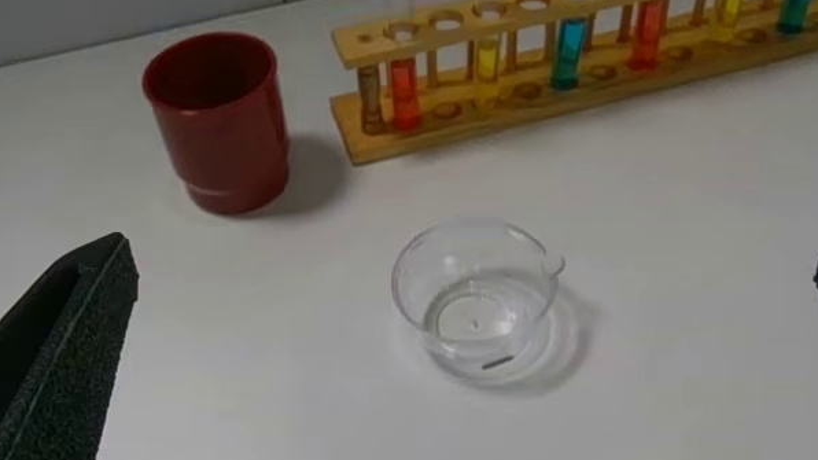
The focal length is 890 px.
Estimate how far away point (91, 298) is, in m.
0.106
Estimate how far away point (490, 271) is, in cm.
52.0
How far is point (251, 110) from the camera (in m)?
0.512
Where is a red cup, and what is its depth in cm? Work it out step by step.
Position in the image: (242, 110)
Endpoints: (194, 37), (261, 205)
Apparent span = sqrt((261 - 194)^2 + (205 - 37)^2) = 181 px
True span ≈ 11.1 cm
Depth = focal length * true span / apparent span = 890 * 11.1 / 181 = 54.6 cm
